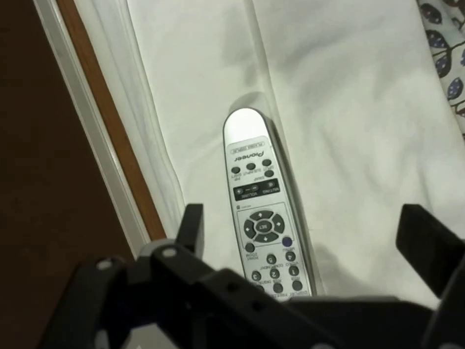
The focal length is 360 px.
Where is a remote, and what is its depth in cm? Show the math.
Pixel: (273, 243)
Opposite edges: (232, 211), (292, 198)
Size in the image = √((292 - 232)² + (211 - 198)²) = 61 px
Real size ≈ 4.6 cm
Distance = focal length · real size / size in the image = 360 · 4.6 / 61 = 27.1 cm
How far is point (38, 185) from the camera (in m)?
1.423
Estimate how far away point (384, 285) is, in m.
0.275
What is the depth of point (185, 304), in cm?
10.0
